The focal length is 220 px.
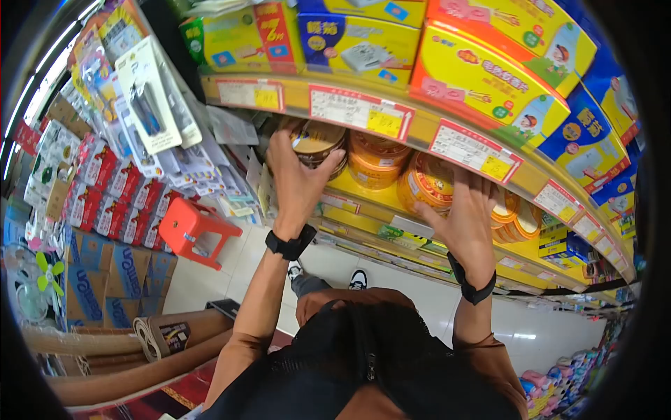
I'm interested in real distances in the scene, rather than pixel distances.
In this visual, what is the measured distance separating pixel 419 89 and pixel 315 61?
0.091m

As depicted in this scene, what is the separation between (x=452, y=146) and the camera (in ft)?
0.536

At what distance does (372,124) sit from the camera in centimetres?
18.1

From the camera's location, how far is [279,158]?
0.318 m

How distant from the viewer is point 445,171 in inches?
11.69

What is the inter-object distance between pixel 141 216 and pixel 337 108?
1.394 m

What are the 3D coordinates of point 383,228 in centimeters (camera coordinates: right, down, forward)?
(17.3, 6.2, 59.9)

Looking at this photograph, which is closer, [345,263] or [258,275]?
[258,275]

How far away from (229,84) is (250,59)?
4.9 centimetres

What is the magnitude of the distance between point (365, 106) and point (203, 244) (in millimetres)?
1618

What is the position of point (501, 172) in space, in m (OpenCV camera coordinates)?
(0.173, -0.033, 0.153)

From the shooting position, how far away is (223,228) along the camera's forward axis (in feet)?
4.169

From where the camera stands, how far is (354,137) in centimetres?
32.8

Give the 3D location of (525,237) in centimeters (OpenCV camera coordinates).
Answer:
(38.4, 6.0, 26.6)

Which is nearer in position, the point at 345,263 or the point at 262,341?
the point at 262,341

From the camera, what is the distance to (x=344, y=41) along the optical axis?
0.128 metres

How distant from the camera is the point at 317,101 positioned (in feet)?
0.602

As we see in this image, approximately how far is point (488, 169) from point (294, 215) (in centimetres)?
25.9

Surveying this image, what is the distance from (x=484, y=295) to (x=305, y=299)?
0.471m

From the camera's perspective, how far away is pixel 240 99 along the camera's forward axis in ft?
0.682
